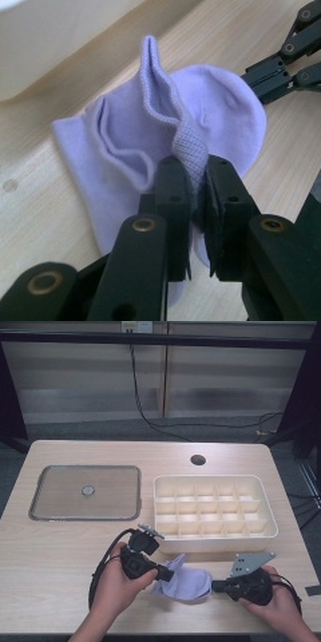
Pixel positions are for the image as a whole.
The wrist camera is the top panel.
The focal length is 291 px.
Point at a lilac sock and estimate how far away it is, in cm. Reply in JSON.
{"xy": [162, 141], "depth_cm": 11.1}
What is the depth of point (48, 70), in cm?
15.2
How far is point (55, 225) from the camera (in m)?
0.143
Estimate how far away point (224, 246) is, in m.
0.075
